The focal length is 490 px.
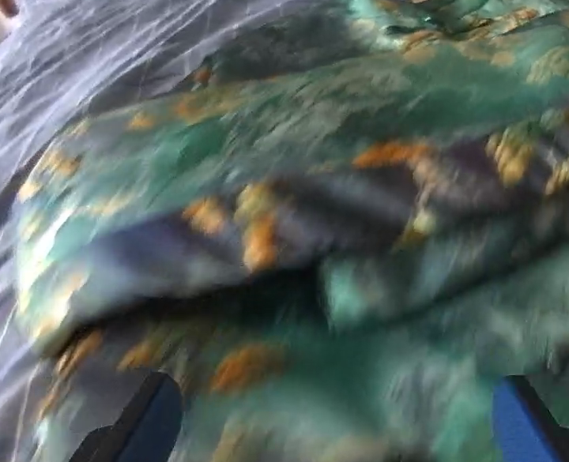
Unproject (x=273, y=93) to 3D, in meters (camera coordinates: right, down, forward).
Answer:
(-0.007, -0.074, 0.258)

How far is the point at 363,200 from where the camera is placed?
6.79 inches

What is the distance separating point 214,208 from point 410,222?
0.237ft

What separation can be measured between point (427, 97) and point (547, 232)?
8.7 centimetres

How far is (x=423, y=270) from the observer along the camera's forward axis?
176mm

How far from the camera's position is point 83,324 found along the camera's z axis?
0.193 m

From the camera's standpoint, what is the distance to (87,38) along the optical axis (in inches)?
28.55

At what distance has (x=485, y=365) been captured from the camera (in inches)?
5.74

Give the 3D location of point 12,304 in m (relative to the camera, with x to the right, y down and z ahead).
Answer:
(-0.182, 0.046, 0.286)

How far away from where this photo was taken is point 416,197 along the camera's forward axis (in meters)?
0.172

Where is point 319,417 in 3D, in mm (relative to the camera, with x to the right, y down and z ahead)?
(11, 61, 153)

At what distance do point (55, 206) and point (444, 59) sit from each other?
0.716 feet

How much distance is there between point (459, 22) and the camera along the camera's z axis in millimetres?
347

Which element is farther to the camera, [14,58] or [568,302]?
[14,58]

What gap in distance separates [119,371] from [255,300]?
64 mm

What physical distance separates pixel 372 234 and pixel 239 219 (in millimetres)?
48

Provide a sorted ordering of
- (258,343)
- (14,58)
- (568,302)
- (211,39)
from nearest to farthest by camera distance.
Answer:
1. (568,302)
2. (258,343)
3. (211,39)
4. (14,58)

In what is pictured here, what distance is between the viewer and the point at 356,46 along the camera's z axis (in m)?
0.358

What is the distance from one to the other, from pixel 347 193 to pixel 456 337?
0.064m

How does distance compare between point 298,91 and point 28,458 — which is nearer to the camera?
point 28,458

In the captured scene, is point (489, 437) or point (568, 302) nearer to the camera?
point (489, 437)

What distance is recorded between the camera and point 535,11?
0.317 meters

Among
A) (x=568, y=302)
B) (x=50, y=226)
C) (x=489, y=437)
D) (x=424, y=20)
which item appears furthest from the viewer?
(x=424, y=20)
